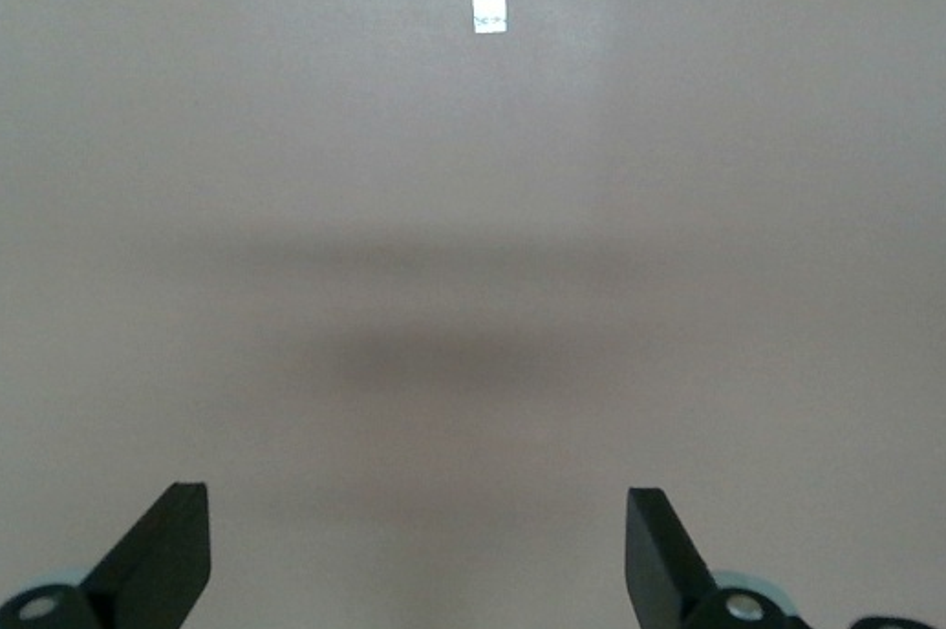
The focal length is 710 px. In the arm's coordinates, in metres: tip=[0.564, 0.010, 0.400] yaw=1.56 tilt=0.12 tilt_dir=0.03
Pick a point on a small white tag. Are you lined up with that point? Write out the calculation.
Small white tag: pixel (489, 4)
Spot straight below the gripper: (448, 206)
Error right in the picture ≈ 0.033 m
Error up in the picture ≈ 0.151 m
Picture right, in the arm's axes = (cos(yaw), sin(yaw)) = (cos(1.56), sin(1.56)) = (0.011, 1.000)
Picture up, in the arm's axes = (-sin(yaw), cos(yaw)) = (-1.000, 0.011)
Move = error right * picture right + error up * picture up = 0.033 * (0.011, 1.000) + 0.151 * (-1.000, 0.011) = (-0.151, 0.035) m
Goal = tip + move = (0.564, 0.010) + (-0.151, 0.035) = (0.413, 0.045) m
Length of the move = sqrt((-0.151)^2 + 0.035^2) = 0.155 m
Lined up (within 0.02 m)? 0.155 >= 0.02, so no
